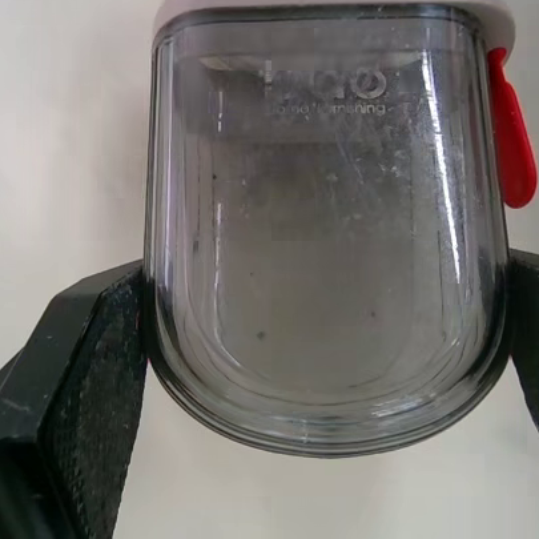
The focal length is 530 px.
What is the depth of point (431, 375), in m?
0.088
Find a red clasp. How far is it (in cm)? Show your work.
Location: (515, 147)
Edges: (497, 49), (523, 206)
Span in pixels = sqrt((523 - 497)^2 + (206 - 49)^2) = 159 px
Physical span ≈ 3.0 cm
Distance from the camera = focal length * physical span / span in pixels = 530 * 3.0 / 159 = 10.0 cm
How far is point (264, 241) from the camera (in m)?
0.090
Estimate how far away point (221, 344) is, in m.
0.088
